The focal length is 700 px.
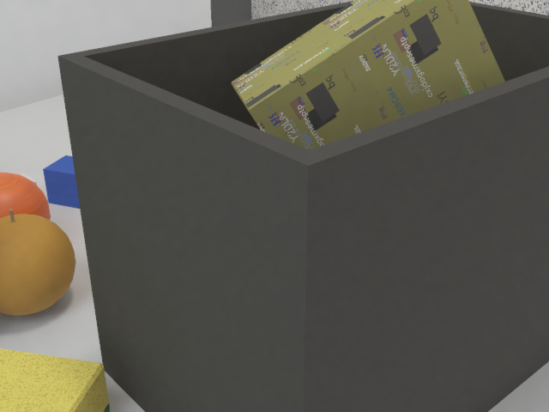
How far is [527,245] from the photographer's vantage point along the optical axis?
402 mm

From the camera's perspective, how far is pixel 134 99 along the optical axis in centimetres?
33.7

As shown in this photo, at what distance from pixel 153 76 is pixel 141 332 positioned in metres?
0.152

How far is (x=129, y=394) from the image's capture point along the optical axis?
1.519ft

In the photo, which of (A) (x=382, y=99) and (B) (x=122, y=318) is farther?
(B) (x=122, y=318)

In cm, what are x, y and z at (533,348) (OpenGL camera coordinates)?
(17.1, -9.4, -46.4)

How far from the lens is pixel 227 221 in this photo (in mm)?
306

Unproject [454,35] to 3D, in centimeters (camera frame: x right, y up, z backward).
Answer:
(9.5, 9.0, -37.1)

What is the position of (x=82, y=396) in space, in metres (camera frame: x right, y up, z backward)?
(-0.112, -0.111, -0.411)

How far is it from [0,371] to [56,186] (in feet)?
0.998

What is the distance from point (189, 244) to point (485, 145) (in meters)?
0.149

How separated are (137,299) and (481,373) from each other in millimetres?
210

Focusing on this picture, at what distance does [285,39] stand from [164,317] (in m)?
0.210

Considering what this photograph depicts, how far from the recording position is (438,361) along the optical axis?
1.239ft

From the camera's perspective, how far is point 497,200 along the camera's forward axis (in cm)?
35.9

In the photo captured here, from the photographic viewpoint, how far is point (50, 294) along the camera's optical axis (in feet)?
1.720

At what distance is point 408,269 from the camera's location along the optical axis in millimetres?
324

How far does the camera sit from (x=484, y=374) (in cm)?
42.5

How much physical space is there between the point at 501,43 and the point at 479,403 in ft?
0.824
